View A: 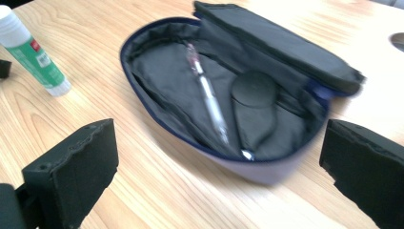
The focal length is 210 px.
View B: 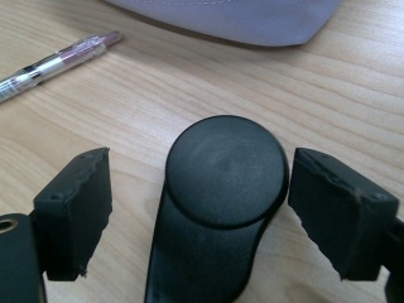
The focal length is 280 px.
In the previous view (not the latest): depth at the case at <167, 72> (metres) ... 0.24
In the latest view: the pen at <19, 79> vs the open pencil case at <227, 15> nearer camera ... open pencil case
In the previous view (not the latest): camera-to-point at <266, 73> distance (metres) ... 0.22
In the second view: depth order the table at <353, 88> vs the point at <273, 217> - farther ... table at <353, 88>
